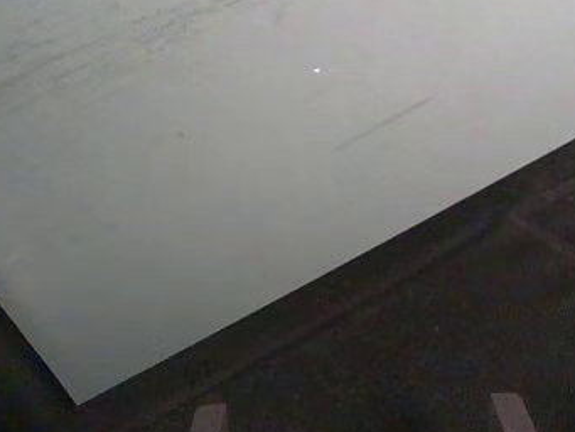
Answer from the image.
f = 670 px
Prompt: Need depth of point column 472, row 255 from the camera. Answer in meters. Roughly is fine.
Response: ~0.40 m.

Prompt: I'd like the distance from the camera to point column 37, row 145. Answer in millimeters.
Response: ~663 mm.

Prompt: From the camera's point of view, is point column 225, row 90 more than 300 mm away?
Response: Yes.

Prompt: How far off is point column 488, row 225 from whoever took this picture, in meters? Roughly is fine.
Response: ~0.41 m.

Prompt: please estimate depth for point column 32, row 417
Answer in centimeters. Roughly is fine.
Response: ~70 cm.

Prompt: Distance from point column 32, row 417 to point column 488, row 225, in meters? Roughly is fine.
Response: ~0.52 m.

